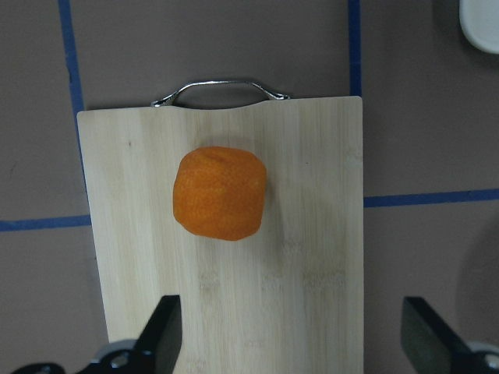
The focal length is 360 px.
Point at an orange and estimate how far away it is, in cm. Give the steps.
Position in the image: (219, 187)
Edge pixels: (173, 186), (264, 199)
Size in the image = √((264 - 173)² + (199 - 186)²) = 92 px
Real size ≈ 6.8 cm
Distance = focal length · real size / size in the image = 360 · 6.8 / 92 = 26.6 cm
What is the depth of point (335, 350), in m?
0.350
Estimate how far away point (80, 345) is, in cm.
36.7
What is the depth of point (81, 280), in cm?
35.3
